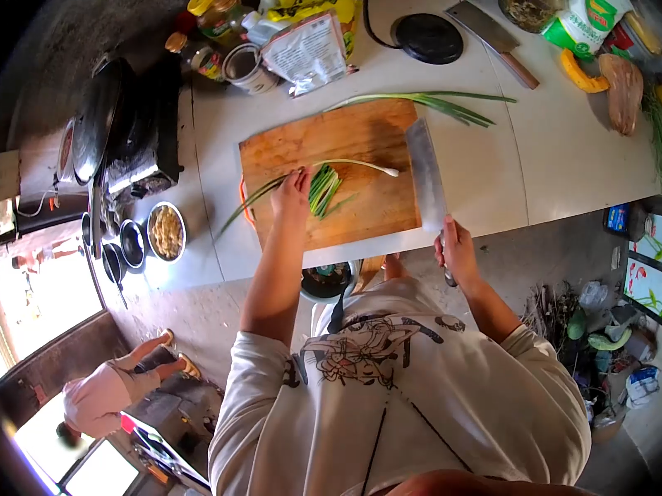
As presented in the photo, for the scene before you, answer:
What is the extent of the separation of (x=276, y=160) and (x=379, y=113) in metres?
0.238

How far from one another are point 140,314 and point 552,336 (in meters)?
3.246

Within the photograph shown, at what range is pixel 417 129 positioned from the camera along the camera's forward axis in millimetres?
416

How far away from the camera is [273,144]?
20.02 inches

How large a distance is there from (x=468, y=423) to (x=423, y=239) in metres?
0.407

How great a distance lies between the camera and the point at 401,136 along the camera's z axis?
0.465 metres

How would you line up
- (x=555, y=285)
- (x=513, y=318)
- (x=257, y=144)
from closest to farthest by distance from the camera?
(x=513, y=318), (x=257, y=144), (x=555, y=285)

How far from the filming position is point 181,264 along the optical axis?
154.2 cm

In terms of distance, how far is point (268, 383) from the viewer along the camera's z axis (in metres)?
0.250

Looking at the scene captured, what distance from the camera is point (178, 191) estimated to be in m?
0.592

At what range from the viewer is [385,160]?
1.588 feet

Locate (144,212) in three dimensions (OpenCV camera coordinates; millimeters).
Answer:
(-610, -109, 655)

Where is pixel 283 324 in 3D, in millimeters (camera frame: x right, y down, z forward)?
(-70, 111, 354)

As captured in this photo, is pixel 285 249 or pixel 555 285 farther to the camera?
pixel 555 285

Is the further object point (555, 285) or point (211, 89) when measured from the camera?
point (555, 285)

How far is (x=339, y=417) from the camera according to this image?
0.185 meters

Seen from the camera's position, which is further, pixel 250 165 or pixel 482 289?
pixel 250 165

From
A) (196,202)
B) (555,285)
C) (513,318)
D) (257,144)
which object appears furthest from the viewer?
(555,285)

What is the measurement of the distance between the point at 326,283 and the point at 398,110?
541mm

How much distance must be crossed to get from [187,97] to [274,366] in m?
0.717

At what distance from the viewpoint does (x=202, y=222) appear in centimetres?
60.2

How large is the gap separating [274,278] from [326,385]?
0.188 meters

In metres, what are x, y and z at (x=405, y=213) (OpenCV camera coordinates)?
(0.152, -0.070, 0.503)
